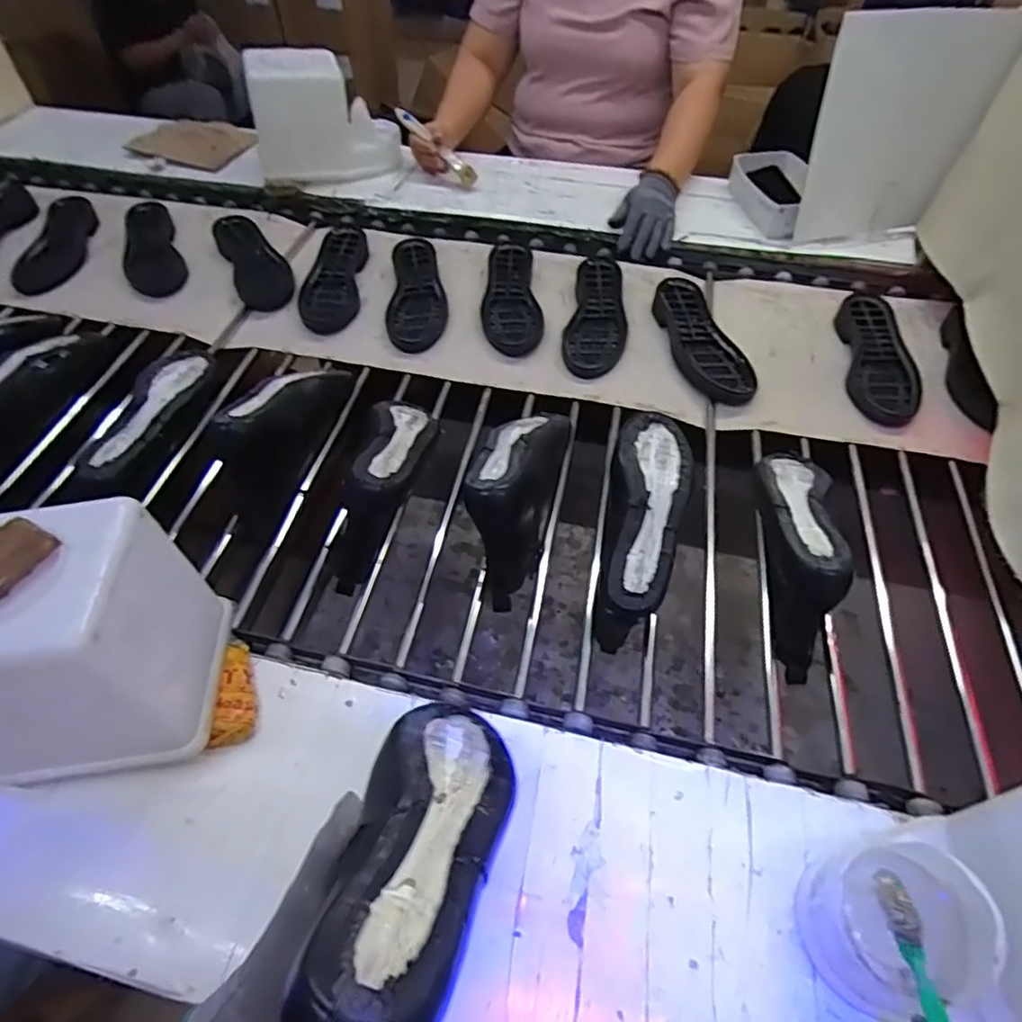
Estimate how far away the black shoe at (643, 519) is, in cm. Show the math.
Edge pixels: (642, 413), (614, 653)
Actual size parallel to the image plane: about 25.9 cm
Size in the image = sqrt((642 - 614)^2 + (653 - 413)^2) = 242 px
Focal length: about 620 px
Distance = focal length * actual size / size in the image = 620 * 25.9 / 242 = 66.4 cm
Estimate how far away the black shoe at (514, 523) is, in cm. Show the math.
Edge pixels: (548, 414), (494, 611)
Actual size parallel to the image plane: about 22.1 cm
Size in the image = sqrt((548 - 494)^2 + (611 - 414)^2) = 204 px
Distance = focal length * actual size / size in the image = 620 * 22.1 / 204 = 67.2 cm
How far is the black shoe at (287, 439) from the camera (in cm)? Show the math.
Edge pixels: (337, 369), (247, 529)
Actual size parallel to the image plane: about 21.5 cm
Size in the image = sqrt((337 - 247)^2 + (529 - 369)^2) = 184 px
Distance = focal length * actual size / size in the image = 620 * 21.5 / 184 = 72.4 cm
